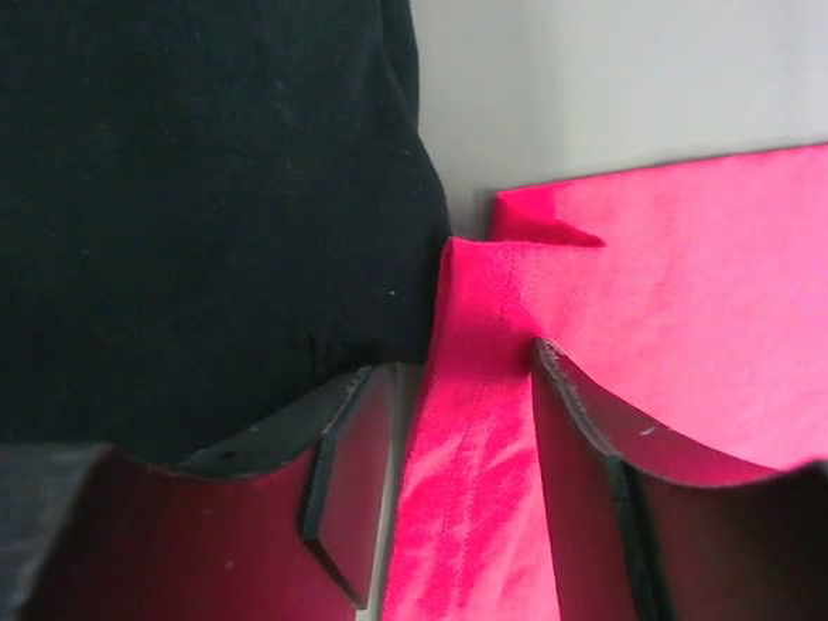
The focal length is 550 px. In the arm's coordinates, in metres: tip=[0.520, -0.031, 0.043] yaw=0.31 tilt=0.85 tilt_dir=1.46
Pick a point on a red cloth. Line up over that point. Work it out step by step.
Red cloth: pixel (725, 292)
Where the gripper would land: (453, 349)
Offset right in the picture ~ 0.120 m
Offset up in the picture ~ 0.009 m
Picture right, in the arm's axes = (cos(yaw), sin(yaw)) = (cos(0.31), sin(0.31)) = (0.952, 0.305)
Picture up, in the arm's axes = (-sin(yaw), cos(yaw)) = (-0.305, 0.952)
Move = offset right * picture right + offset up * picture up = 0.120 * (0.952, 0.305) + 0.009 * (-0.305, 0.952) = (0.111, 0.045) m
Target = tip + move = (0.520, -0.031) + (0.111, 0.045) = (0.631, 0.014) m
Length of the move = sqrt(0.111**2 + 0.045**2) = 0.120 m
Lined up already (within 0.02 m)? 0.120 >= 0.02, so no
